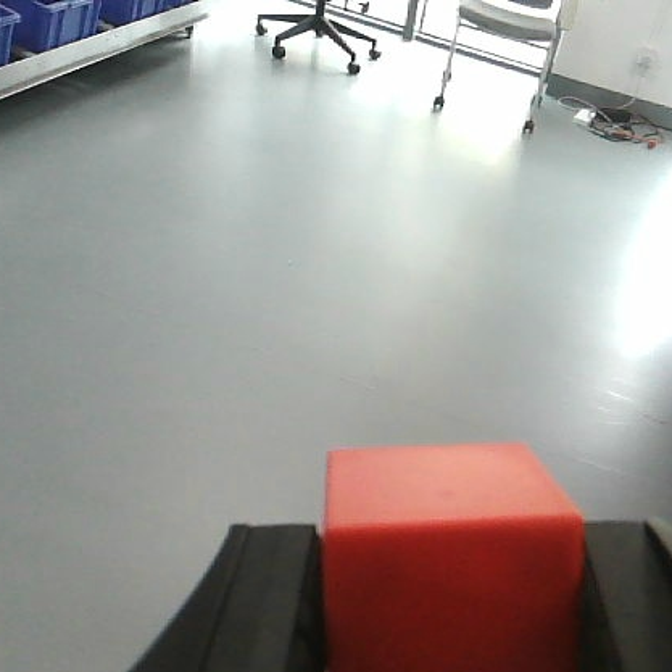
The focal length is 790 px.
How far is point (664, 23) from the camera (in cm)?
401.0
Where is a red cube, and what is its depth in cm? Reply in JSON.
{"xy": [452, 555], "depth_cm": 9.8}
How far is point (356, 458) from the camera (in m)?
0.12
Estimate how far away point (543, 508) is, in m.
0.10
